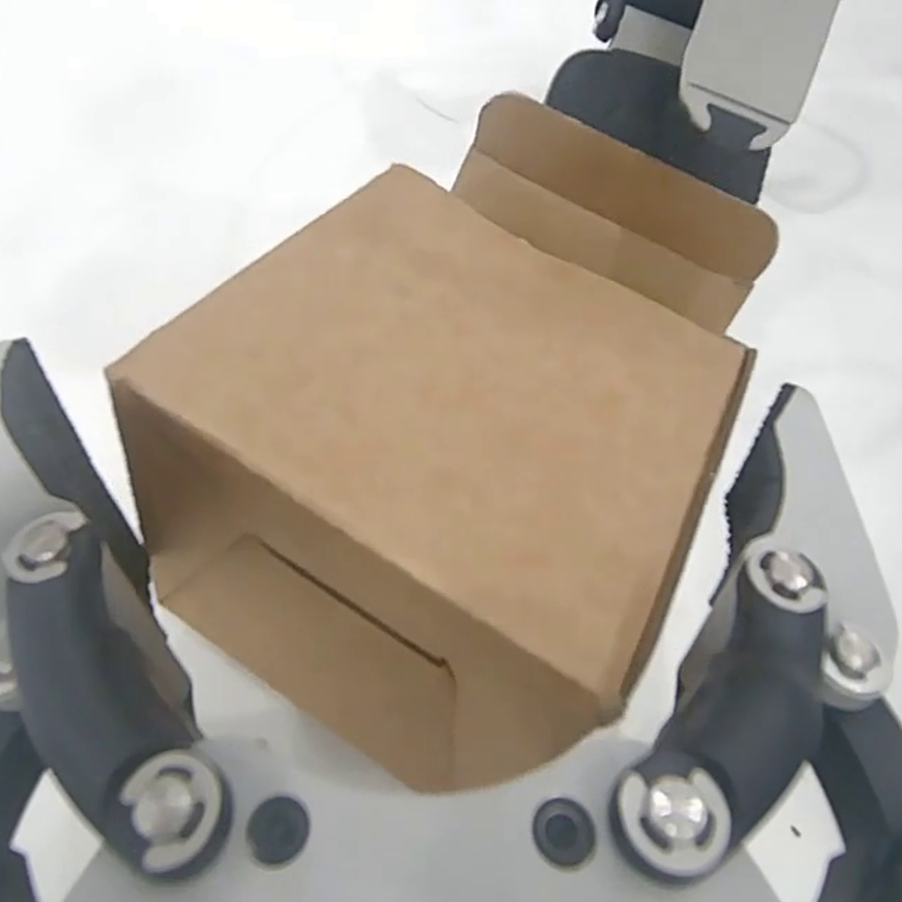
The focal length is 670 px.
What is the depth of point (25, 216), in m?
0.227
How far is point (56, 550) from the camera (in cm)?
7.9
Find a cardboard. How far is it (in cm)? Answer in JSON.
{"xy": [424, 457], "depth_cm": 8.9}
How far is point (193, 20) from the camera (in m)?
0.300
